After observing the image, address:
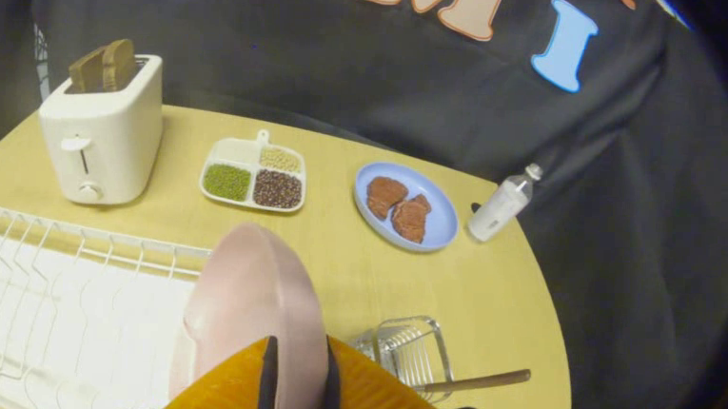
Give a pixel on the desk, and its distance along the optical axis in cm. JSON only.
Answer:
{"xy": [495, 303], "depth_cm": 48.2}

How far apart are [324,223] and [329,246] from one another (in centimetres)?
4.5

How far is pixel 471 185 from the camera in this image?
73.3 cm

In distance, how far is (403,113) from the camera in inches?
28.24

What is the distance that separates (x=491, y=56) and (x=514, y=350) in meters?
0.683

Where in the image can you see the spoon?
[481, 381]

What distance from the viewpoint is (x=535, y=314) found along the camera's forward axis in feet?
1.671

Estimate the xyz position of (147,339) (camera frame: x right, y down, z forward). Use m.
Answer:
(-0.216, 0.160, 0.234)

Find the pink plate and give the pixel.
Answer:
(256, 314)

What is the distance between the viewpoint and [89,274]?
244 millimetres

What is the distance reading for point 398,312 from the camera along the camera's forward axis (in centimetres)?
39.7

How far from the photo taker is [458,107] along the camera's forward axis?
0.702 meters

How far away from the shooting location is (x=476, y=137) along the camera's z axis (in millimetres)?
758

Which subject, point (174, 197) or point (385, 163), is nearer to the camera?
point (174, 197)

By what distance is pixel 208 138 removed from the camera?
0.508 meters

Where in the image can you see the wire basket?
(414, 348)

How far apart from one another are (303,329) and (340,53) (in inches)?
25.86

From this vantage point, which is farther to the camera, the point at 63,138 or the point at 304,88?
the point at 304,88

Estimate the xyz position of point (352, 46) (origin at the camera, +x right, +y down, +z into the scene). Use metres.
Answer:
(-0.007, -0.390, 0.591)

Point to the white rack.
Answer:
[38, 314]

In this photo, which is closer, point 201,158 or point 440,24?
point 201,158

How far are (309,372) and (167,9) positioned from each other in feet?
2.505
